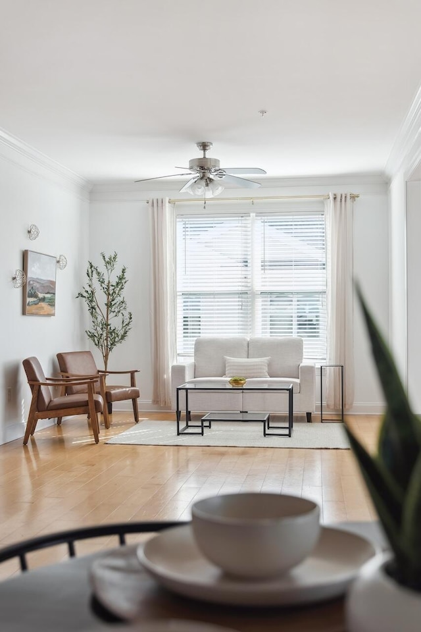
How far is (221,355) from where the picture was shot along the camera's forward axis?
8.17 meters

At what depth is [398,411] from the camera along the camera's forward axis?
26.5 inches

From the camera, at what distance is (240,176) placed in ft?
26.1

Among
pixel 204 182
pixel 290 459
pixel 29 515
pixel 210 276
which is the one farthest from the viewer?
pixel 210 276

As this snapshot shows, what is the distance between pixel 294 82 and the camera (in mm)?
5055

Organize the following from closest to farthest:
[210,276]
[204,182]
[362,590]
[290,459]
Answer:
1. [362,590]
2. [290,459]
3. [204,182]
4. [210,276]

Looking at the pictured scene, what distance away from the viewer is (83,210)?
8.66 meters

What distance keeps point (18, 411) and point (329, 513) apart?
12.9 ft

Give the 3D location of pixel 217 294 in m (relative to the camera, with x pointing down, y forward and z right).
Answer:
(-0.29, 8.70, 0.09)

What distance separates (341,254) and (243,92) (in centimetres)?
343

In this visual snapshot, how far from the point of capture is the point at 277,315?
859cm

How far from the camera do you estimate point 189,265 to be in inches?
344

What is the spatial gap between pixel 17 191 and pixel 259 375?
347 centimetres

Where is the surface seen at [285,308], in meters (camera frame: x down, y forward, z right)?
(-0.10, 8.58, 0.99)

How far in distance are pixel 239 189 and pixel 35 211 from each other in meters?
2.75

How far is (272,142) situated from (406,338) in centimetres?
247

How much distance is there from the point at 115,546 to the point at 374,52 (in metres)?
3.64

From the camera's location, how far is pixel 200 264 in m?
8.72

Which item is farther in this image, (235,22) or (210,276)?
(210,276)

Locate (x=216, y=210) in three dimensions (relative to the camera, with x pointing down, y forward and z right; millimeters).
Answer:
(-1416, 8664, 75)

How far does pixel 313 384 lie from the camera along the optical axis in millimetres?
7445

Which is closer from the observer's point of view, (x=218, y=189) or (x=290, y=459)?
(x=290, y=459)

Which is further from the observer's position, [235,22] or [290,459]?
[290,459]
